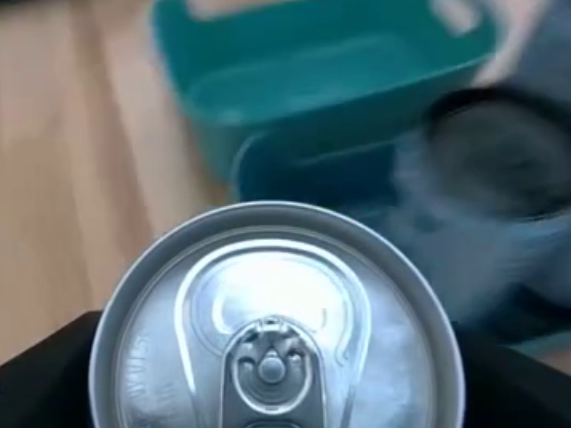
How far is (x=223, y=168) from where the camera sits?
32.4cm

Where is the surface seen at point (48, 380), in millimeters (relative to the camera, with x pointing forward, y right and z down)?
(69, -34, 24)

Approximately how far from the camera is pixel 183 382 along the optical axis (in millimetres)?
77

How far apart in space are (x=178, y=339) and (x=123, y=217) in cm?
27.9

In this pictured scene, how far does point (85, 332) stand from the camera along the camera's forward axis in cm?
8.8

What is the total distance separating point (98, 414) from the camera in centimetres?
7.4

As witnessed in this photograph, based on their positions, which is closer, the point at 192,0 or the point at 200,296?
the point at 200,296

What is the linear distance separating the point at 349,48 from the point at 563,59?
0.235m

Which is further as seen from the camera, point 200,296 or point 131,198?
point 131,198

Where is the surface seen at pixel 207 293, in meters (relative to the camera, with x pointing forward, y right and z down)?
(0.084, -0.013, 0.013)

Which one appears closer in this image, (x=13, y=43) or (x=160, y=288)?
(x=160, y=288)

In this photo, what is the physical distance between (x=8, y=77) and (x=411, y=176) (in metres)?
0.391

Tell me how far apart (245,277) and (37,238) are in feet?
0.962

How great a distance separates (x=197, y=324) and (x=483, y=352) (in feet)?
0.156

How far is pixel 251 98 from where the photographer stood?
405 millimetres

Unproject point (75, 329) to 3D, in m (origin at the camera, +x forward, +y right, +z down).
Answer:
(0.090, -0.038, 0.021)

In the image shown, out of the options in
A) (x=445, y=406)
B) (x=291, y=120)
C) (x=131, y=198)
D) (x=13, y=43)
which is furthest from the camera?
(x=13, y=43)

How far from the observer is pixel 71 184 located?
35.8cm

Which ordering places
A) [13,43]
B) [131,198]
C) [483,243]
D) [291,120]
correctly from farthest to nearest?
[13,43] → [131,198] → [291,120] → [483,243]

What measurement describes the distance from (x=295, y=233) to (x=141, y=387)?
0.036 metres

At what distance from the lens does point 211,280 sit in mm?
86

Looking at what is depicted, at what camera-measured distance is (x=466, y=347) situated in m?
0.091

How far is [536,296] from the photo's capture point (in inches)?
10.05
